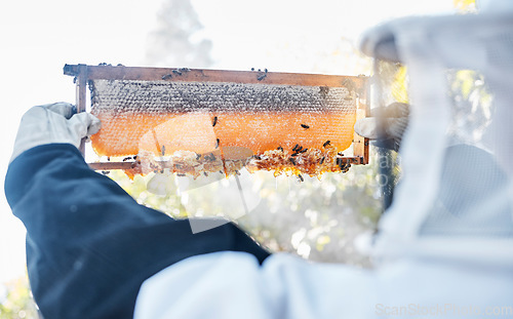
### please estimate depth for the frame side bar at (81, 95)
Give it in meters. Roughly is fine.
It's roughly 0.84 meters from the lens.

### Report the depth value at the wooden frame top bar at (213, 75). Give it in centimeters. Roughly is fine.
Approximately 89 centimeters.

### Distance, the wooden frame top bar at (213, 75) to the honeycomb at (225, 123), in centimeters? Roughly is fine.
Approximately 8 centimeters.

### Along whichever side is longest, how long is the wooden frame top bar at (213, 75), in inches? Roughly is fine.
It's about 19 inches long.

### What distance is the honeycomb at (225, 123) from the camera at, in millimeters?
Approximately 929 millimeters.

